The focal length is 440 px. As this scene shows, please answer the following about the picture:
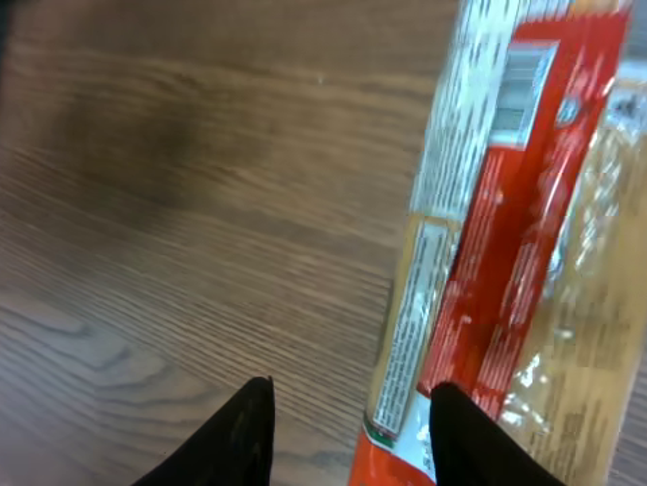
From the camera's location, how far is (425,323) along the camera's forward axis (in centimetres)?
14.5

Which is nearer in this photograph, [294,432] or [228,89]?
[294,432]

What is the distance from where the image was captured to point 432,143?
152 mm

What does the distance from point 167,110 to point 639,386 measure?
254 mm

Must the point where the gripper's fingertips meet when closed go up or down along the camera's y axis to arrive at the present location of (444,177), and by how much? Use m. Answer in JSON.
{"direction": "up", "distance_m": 0.057}

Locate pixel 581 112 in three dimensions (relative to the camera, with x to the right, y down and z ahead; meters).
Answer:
(0.073, -0.037, 0.117)

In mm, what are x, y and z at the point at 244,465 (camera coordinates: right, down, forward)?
(-13, 38, 75)

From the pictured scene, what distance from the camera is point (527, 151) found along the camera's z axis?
0.12 metres

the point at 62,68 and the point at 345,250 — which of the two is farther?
the point at 62,68

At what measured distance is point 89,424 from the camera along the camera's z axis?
0.27 metres

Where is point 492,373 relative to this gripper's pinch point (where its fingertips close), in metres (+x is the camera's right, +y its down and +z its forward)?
(0.045, 0.006, 0.036)

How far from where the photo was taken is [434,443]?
0.09 metres

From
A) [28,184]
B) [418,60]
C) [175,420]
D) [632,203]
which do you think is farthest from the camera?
[28,184]

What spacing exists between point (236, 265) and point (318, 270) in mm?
46

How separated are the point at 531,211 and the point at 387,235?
72 millimetres

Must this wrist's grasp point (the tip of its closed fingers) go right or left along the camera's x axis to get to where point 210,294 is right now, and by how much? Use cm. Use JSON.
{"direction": "left", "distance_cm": 6.4}

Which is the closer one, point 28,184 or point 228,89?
point 228,89

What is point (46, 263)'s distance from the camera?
0.29 meters

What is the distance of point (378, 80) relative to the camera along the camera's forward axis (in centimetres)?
19.3

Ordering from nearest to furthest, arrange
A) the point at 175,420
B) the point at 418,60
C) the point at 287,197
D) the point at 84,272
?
the point at 418,60, the point at 287,197, the point at 175,420, the point at 84,272

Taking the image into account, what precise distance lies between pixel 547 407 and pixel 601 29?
0.11m

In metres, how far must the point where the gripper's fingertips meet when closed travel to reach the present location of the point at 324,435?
0.12

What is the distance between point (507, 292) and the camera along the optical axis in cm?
12.9

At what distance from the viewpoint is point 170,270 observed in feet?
0.79

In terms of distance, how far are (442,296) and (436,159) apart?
0.05 meters

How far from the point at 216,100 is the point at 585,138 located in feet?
0.59

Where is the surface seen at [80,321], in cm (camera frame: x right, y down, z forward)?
(-14.6, 4.7, 27.3)
